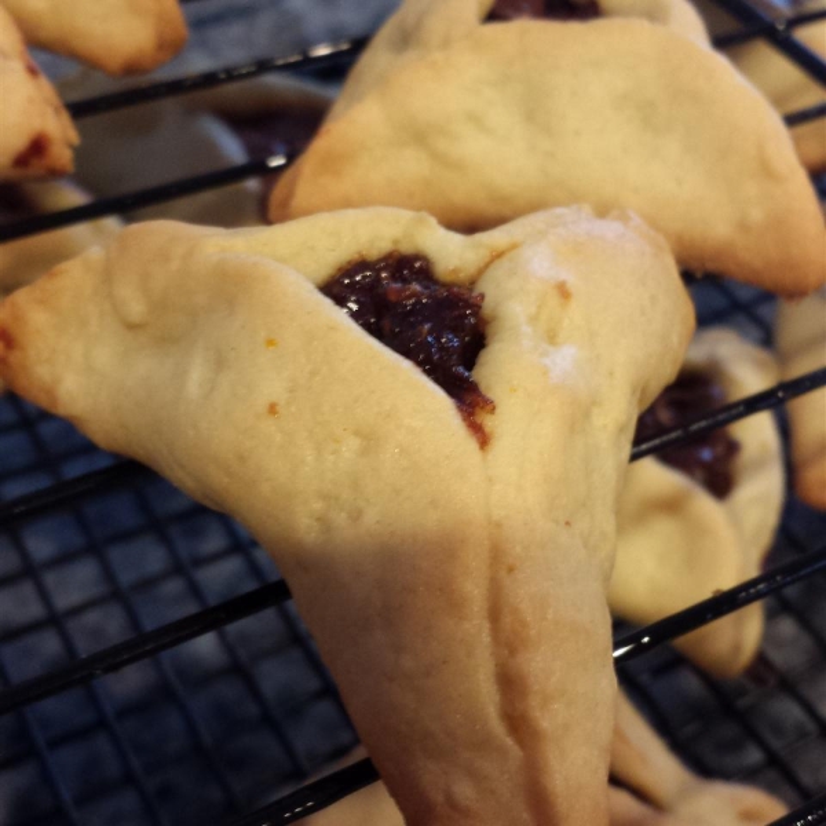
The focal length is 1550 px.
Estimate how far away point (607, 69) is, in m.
0.20
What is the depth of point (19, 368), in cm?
18.4
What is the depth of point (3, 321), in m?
0.18
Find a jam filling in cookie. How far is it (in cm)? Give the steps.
Pixel: (420, 322)
Edges: (357, 260), (493, 408)
Apparent span = √((493 - 357)² + (408 - 260)²) = 201 px
True span ≈ 2.2 cm
Depth = focal length · true span / apparent span = 1550 · 2.2 / 201 = 17.0 cm
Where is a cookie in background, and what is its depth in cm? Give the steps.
Pixel: (702, 504)
Edges: (683, 653), (727, 331)
Apparent span = √((727 - 683)² + (653 - 331)²) = 325 px
True span ≈ 4.6 cm
Depth = focal length · true span / apparent span = 1550 · 4.6 / 325 = 21.9 cm
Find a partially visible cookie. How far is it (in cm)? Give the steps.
Pixel: (576, 143)
Edges: (336, 114), (807, 176)
Apparent span = √((807 - 336)² + (176 - 114)²) = 475 px
True span ≈ 6.0 cm
Depth = focal length · true span / apparent span = 1550 · 6.0 / 475 = 19.6 cm
